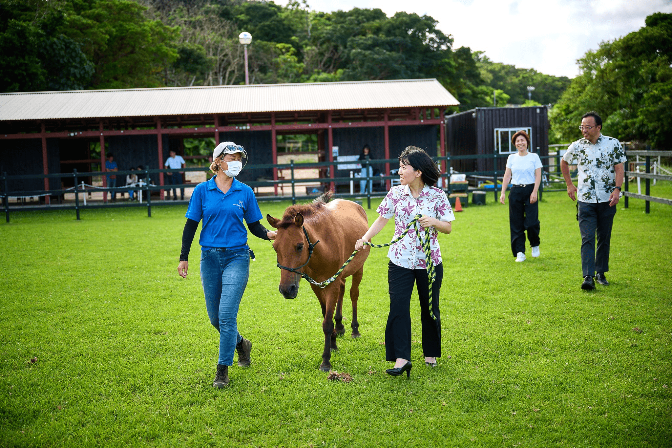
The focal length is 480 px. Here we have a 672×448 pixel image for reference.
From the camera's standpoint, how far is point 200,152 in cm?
3475

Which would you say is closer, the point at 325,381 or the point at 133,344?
the point at 325,381

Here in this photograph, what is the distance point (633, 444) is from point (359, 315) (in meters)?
3.02

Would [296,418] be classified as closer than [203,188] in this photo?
Yes

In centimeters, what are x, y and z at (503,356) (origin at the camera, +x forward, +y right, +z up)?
(430, 149, -117)

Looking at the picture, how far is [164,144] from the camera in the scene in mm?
21359

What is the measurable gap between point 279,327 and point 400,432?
2.33 m

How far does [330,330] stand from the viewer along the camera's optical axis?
430 cm

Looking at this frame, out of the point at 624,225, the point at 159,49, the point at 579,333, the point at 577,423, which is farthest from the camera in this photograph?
the point at 159,49

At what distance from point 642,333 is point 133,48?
30481mm

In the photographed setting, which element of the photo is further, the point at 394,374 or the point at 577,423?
the point at 394,374

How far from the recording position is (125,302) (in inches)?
244

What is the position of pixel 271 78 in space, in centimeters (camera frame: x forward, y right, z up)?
(3866, -513, 1159)

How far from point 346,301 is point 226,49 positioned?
3626 centimetres

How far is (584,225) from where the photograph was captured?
20.0ft

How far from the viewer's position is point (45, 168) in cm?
1883

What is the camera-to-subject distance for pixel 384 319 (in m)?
5.43

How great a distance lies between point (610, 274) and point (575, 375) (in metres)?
3.39

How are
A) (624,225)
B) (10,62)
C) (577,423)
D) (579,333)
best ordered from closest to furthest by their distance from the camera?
(577,423), (579,333), (624,225), (10,62)

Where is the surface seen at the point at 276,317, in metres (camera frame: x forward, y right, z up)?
(5.60, -0.69, -1.08)

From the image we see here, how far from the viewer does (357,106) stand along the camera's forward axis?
63.0 ft

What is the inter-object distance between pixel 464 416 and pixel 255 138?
67.3ft

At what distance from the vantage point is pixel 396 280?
3893mm
